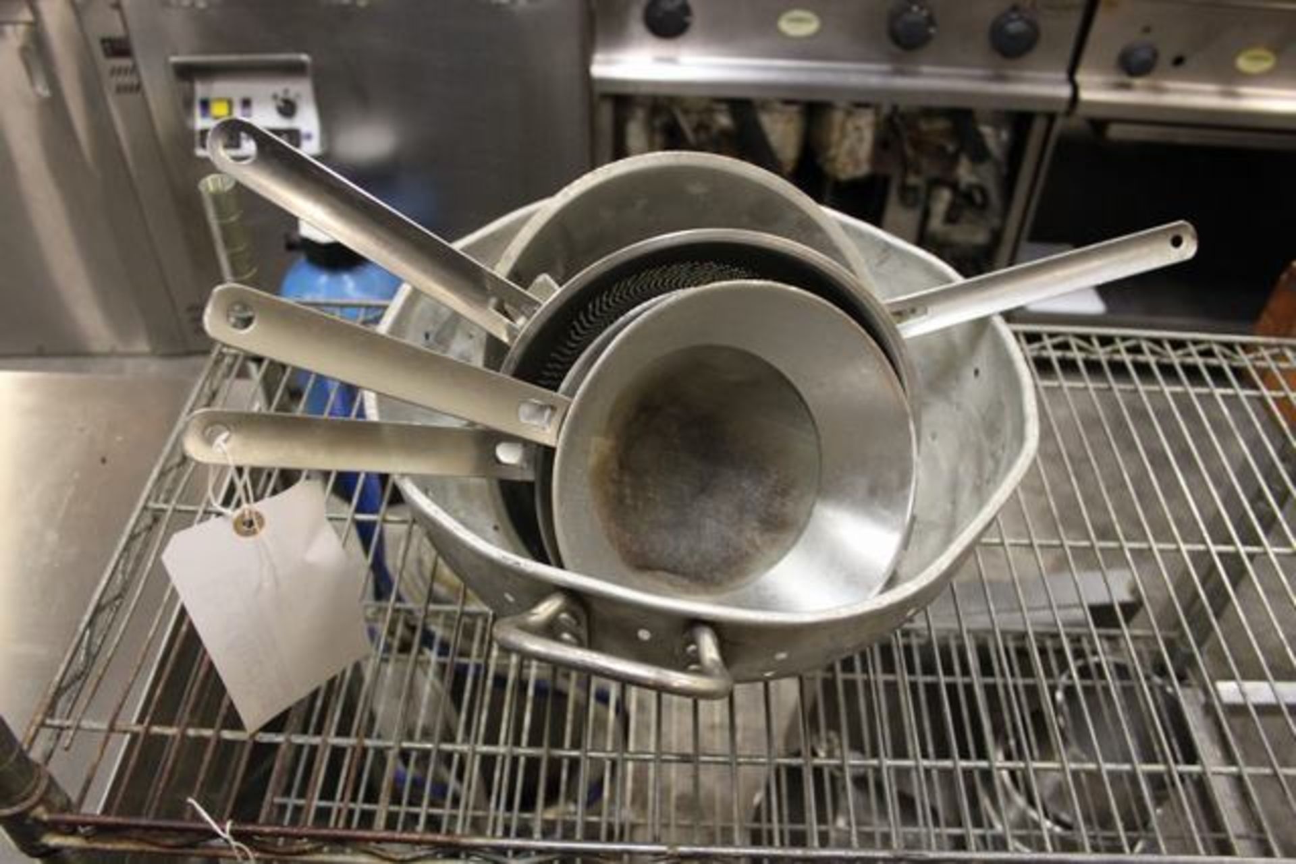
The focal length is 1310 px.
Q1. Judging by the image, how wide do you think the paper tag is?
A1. 9.4 cm

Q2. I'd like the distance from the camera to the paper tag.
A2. 70.8 cm

